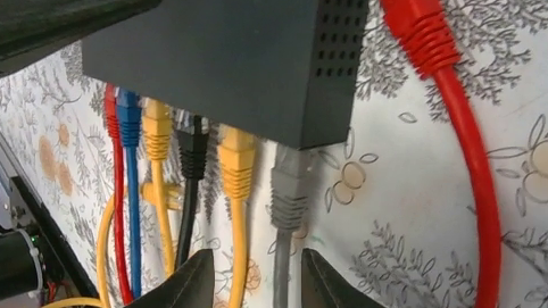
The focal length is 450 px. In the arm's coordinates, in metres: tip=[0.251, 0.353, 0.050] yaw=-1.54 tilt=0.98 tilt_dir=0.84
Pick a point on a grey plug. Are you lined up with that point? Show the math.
Grey plug: at (289, 191)
Where the gripper would land if lowered vertically: (322, 236)
Gap right in the picture ≈ -0.001 m
Gap up in the picture ≈ 0.020 m
Picture right, in the arm's axes = (cos(yaw), sin(yaw)) = (cos(-1.54), sin(-1.54)) = (0.031, -1.000)
Picture up, in the arm's axes = (-sin(yaw), cos(yaw)) = (1.000, 0.031)
Move = gap right × picture right + gap up × picture up = -0.001 × (0.031, -1.000) + 0.020 × (1.000, 0.031) = (0.020, 0.002) m
New position = tip + move = (0.251, 0.353) + (0.020, 0.002) = (0.271, 0.355) m
Length of the move = √(0.020² + 0.002²) = 0.02010 m
Lined up (within 0.02 m)? 0.02010 ≥ 0.02, so no
